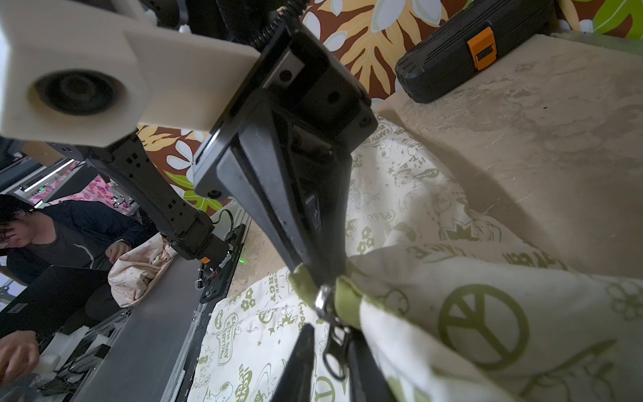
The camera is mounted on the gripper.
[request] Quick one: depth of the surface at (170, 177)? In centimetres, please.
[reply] 82
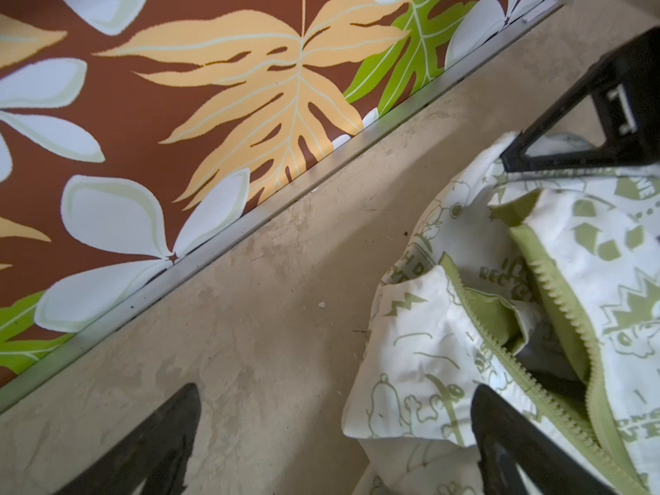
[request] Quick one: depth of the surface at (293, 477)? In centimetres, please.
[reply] 19
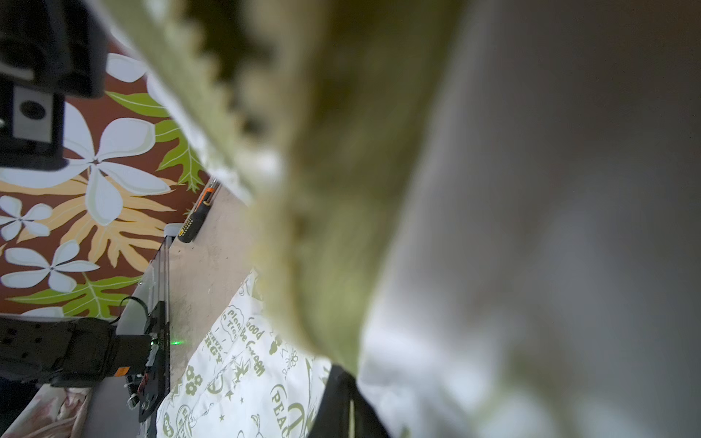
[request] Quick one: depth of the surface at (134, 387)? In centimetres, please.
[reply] 45
